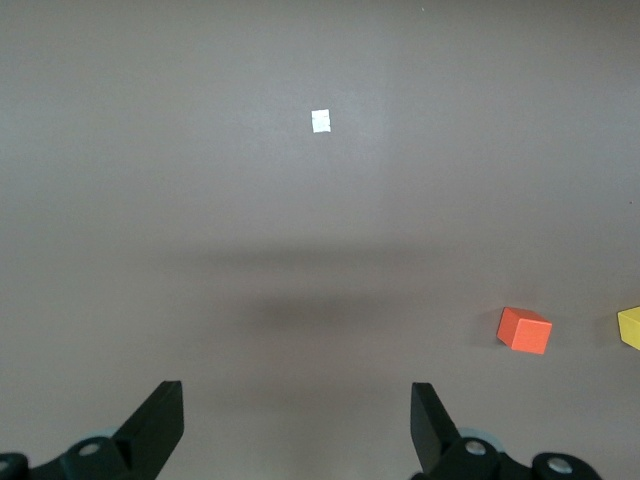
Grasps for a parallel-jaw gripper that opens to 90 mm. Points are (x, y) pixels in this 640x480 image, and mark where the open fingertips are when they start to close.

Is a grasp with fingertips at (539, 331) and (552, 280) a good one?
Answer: No

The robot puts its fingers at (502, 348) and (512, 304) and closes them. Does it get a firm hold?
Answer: Yes

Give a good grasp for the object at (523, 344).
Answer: [[515, 352], [529, 304]]

